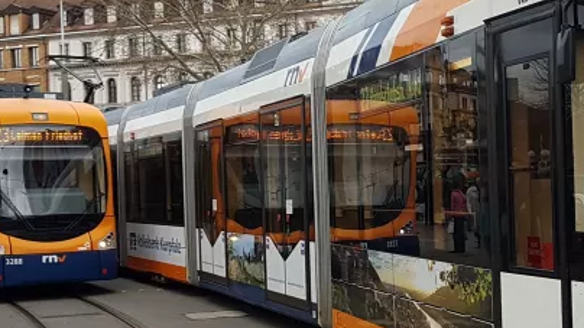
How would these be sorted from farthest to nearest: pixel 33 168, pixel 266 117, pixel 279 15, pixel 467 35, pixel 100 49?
pixel 100 49
pixel 279 15
pixel 33 168
pixel 266 117
pixel 467 35

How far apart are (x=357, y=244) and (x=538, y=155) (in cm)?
336

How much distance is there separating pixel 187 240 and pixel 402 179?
822 centimetres

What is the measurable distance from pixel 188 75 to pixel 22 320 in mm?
22675

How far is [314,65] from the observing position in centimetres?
1017

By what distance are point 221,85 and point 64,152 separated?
3.45m

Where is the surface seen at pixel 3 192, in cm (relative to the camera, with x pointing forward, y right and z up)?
(1583, -424, -44)

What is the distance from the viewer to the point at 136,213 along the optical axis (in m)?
18.3

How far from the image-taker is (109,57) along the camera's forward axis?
2817 inches

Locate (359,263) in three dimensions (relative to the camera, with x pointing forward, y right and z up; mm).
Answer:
(8859, 581, -860)

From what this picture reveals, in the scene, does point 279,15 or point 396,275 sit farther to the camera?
point 279,15

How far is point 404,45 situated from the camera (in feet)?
25.5

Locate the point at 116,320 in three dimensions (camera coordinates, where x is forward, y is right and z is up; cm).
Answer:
(1362, -225, -203)

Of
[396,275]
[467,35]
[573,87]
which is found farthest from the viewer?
[396,275]

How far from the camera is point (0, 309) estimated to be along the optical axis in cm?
1533

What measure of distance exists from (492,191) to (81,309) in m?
9.83

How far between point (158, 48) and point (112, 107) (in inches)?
552

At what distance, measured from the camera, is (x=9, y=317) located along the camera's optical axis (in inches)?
568

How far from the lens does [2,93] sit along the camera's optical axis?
1834 cm

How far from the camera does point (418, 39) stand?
24.5 ft

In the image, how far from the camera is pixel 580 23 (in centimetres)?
519

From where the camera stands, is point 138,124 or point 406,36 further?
point 138,124

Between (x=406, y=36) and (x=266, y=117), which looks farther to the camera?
(x=266, y=117)
